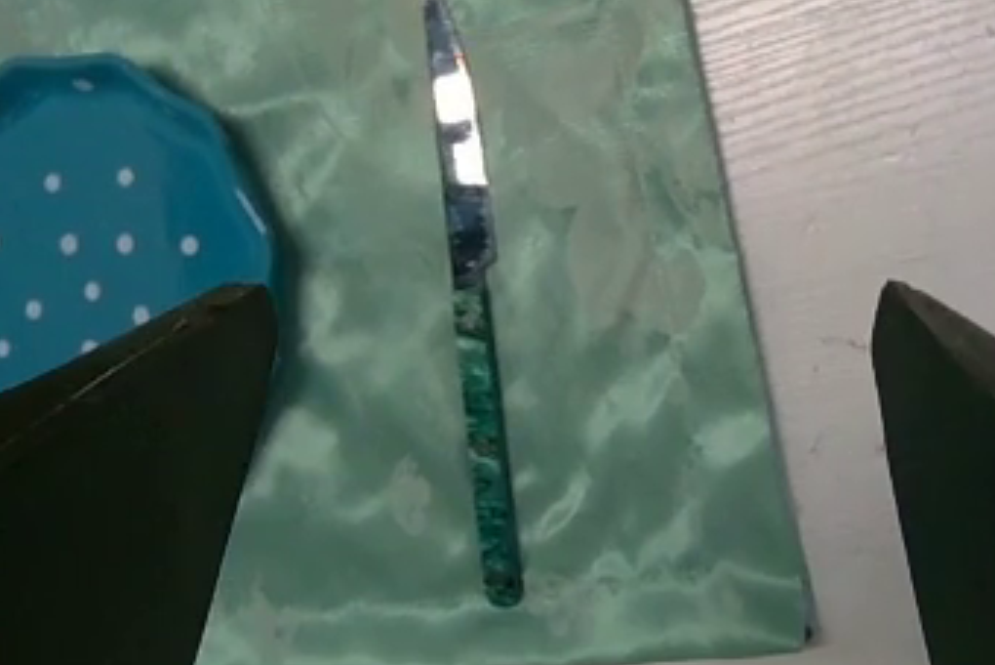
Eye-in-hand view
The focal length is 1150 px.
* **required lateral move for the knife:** left
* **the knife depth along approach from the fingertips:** 147 mm
